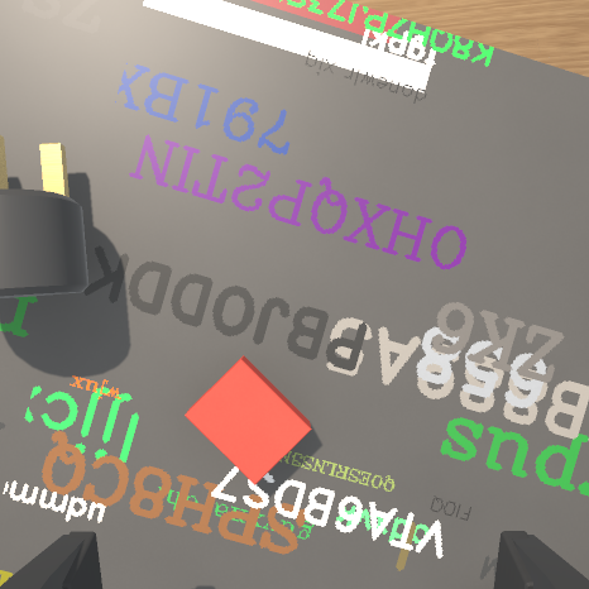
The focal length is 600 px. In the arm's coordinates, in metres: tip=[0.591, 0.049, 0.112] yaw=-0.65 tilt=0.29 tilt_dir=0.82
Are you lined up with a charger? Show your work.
Charger: at (6, 230)
Spot straight below the gripper: (293, 480)
Error right in the picture ~ -0.077 m
Error up in the picture ~ 0.080 m
Picture right, in the arm's axes = (cos(yaw), sin(yaw)) = (cos(-0.65), sin(-0.65)) = (0.796, -0.605)
Picture up, in the arm's axes = (-sin(yaw), cos(yaw)) = (0.605, 0.796)
Move = error right * picture right + error up * picture up = -0.077 * (0.796, -0.605) + 0.080 * (0.605, 0.796) = (-0.013, 0.110) m
Target = tip + move = (0.591, 0.049) + (-0.013, 0.110) = (0.578, 0.159) m
Distance to move = sqrt((-0.013)**2 + 0.110**2) = 0.111 m
Lined up (within 0.02 m)? 0.111 >= 0.02, so no
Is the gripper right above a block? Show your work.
Block: at (249, 420)
Spot straight below the gripper: (293, 480)
Error right in the picture ~ -0.015 m
Error up in the picture ~ 0.023 m
Picture right, in the arm's axes = (cos(yaw), sin(yaw)) = (cos(-0.65), sin(-0.65)) = (0.796, -0.605)
Picture up, in the arm's axes = (-sin(yaw), cos(yaw)) = (0.605, 0.796)
Move = error right * picture right + error up * picture up = -0.015 * (0.796, -0.605) + 0.023 * (0.605, 0.796) = (0.002, 0.027) m
Target = tip + move = (0.591, 0.049) + (0.002, 0.027) = (0.593, 0.076) m
Distance to move = sqrt(0.002**2 + 0.027**2) = 0.027 m
Lined up (within 0.02 m)? 0.027 >= 0.02, so no
